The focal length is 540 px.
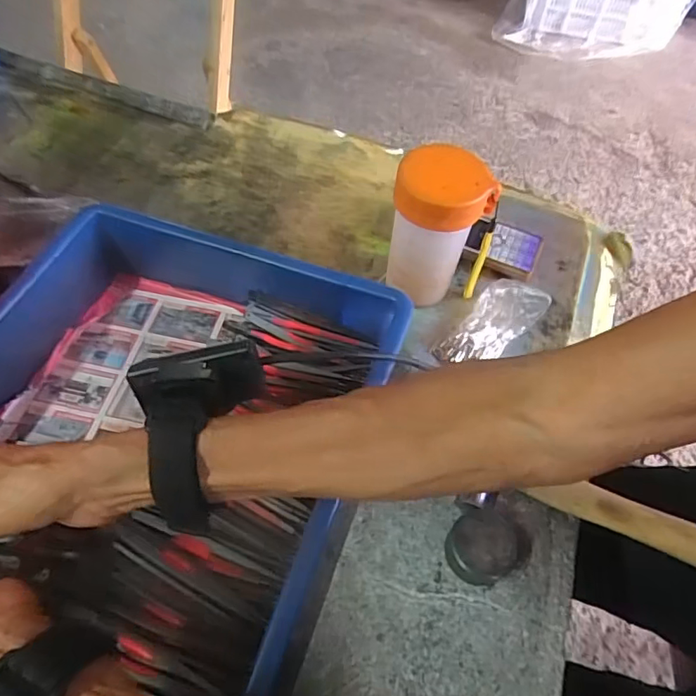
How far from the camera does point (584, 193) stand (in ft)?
4.644

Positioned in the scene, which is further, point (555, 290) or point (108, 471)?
point (555, 290)

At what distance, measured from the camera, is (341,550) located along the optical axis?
318mm

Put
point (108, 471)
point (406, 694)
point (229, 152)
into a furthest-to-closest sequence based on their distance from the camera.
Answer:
point (229, 152) > point (406, 694) > point (108, 471)

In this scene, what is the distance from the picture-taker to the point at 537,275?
20.96 inches

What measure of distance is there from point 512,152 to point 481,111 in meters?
0.199

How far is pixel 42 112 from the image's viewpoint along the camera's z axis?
24.48 inches

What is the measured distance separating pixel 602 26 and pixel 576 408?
2.073 metres

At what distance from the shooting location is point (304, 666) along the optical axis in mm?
282

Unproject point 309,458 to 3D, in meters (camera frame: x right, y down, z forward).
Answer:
(-0.018, 0.052, 0.254)

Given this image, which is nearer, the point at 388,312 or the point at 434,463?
the point at 434,463

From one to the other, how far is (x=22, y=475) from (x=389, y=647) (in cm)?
20.4

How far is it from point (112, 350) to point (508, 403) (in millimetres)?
337

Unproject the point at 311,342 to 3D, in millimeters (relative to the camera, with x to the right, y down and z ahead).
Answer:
(-28, -5, 419)

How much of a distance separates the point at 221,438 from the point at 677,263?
137.0 centimetres

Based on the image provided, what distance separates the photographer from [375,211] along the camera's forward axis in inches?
22.26

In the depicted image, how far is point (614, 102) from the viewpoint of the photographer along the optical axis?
1678 millimetres

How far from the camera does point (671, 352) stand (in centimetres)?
21.1

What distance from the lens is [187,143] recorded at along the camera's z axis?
0.609 m

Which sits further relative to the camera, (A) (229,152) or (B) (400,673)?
(A) (229,152)

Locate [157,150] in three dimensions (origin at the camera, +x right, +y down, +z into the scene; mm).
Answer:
(-215, -223, 603)

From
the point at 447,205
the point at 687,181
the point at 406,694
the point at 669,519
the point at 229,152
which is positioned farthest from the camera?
the point at 687,181

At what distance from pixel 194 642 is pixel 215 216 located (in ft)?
1.278
